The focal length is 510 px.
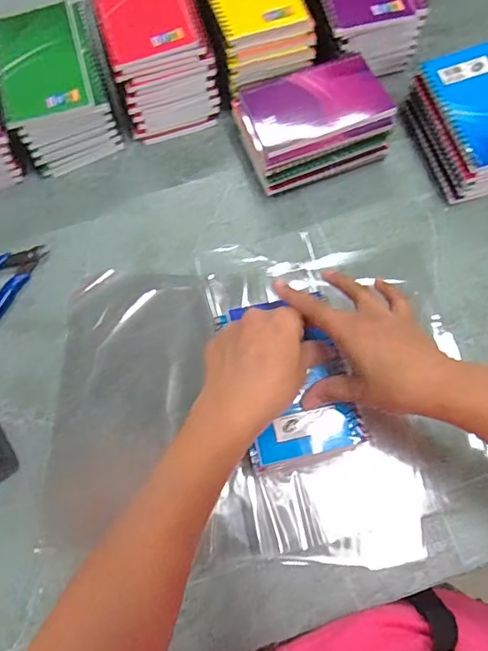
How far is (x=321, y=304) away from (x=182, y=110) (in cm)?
30.5

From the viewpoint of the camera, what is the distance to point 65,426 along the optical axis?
18.24 inches

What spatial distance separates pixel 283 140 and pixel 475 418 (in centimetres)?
30.0

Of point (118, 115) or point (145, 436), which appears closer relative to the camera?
point (145, 436)

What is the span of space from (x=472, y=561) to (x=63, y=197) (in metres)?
0.52

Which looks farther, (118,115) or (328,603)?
(118,115)

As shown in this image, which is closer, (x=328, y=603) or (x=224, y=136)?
(x=328, y=603)

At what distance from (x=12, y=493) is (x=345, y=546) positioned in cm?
29.1

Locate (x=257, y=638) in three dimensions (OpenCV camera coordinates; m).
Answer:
(0.011, 0.251, 0.402)

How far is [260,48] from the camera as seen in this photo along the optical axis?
51.0 centimetres

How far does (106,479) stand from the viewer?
0.45m

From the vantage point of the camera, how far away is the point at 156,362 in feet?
1.57

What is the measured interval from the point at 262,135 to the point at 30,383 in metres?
0.32

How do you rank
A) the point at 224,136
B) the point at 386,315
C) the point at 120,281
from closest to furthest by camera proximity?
the point at 386,315
the point at 120,281
the point at 224,136

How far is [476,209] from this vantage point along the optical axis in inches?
20.13

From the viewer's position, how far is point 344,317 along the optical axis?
0.36 m

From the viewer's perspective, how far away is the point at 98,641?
25.6 centimetres

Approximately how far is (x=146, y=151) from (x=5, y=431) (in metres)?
0.32

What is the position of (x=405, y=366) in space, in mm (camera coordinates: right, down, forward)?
(108, 27, 335)

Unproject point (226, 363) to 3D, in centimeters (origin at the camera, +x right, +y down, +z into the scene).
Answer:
(-1.2, 2.5, 33.7)

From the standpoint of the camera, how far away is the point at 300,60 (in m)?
0.52

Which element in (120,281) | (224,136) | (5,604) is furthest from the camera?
(224,136)

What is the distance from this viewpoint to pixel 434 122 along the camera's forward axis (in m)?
0.50
